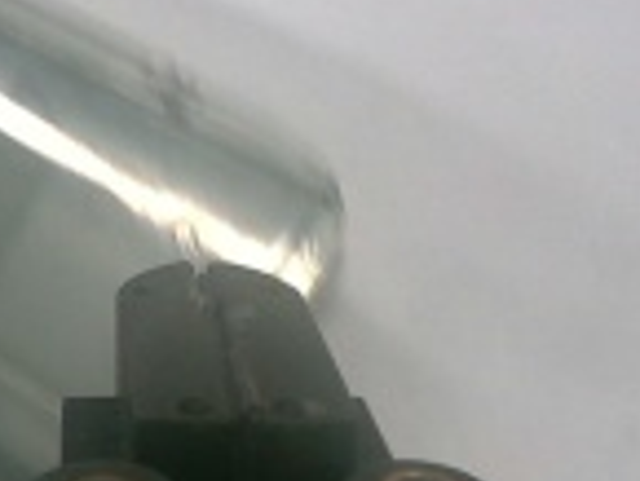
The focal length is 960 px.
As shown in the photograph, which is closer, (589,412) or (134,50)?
(589,412)

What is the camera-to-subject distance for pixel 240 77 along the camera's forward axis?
18.9cm

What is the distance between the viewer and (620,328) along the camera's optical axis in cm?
17.3

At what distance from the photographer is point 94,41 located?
19.2cm

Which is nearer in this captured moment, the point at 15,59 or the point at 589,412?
the point at 589,412

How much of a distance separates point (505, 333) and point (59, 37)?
0.339 ft

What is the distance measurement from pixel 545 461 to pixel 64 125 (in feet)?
0.357

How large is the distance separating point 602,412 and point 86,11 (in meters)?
0.123

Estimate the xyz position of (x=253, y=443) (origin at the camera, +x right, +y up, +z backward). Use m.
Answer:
(-0.006, -0.017, -0.081)

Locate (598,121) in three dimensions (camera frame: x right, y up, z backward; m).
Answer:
(0.046, 0.020, -0.181)

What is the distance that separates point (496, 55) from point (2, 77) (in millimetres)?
95

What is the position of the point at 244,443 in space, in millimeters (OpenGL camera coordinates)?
(-6, -17, -81)

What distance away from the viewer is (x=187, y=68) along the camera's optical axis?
190mm

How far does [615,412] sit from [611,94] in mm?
55

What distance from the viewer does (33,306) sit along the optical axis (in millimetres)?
180

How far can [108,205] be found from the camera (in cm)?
18.4

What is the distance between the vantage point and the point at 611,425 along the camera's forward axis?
17.0 cm

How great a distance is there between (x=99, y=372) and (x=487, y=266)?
0.238ft

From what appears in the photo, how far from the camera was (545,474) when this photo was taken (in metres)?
0.169

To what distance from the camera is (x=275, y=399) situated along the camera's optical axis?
0.279 ft
